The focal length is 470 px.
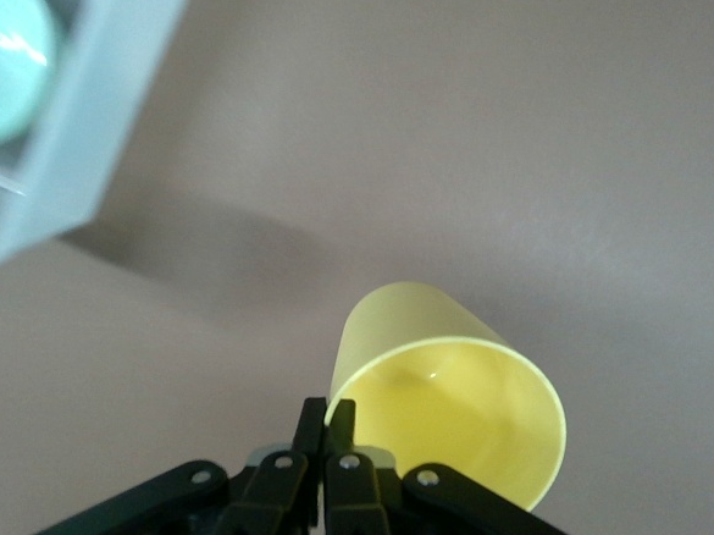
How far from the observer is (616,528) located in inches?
14.79

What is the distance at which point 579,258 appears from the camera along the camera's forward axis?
33.0 centimetres

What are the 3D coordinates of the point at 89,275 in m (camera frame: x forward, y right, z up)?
(0.310, -0.176, -0.005)

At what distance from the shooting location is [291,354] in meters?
0.329

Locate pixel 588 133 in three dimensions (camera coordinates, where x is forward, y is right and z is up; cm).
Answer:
(31.5, 15.5, 9.0)

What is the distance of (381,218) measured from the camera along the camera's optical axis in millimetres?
316

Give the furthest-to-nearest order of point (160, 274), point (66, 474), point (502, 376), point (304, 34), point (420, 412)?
1. point (66, 474)
2. point (160, 274)
3. point (304, 34)
4. point (420, 412)
5. point (502, 376)

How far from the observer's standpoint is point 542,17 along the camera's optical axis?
299 mm

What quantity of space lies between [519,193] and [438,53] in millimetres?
106

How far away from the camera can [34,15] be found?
0.910 ft

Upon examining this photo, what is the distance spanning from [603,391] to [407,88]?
262 mm

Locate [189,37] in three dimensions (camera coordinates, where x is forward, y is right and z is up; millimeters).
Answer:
(287, -102, 141)

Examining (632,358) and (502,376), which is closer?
(502,376)

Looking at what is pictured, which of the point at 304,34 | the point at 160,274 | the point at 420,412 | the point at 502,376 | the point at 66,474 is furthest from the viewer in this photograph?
the point at 66,474

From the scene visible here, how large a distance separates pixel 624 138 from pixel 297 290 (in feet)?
0.800

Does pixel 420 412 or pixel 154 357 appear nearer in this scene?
pixel 420 412

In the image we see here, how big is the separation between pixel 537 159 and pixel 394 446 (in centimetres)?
21.4

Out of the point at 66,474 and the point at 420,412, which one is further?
the point at 66,474

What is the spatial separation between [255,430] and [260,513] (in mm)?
262

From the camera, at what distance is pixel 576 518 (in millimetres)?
371

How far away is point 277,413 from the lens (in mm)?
337

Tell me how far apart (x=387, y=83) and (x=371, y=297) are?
14.3 cm

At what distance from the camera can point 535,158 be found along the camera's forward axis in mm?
315
